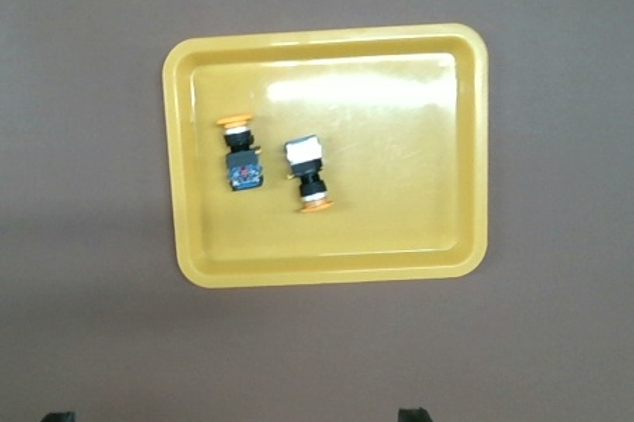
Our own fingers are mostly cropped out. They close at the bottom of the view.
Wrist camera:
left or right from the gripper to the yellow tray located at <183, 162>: Left
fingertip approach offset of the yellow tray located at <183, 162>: 43.3cm
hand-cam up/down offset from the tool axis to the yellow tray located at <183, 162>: Up 7.2cm
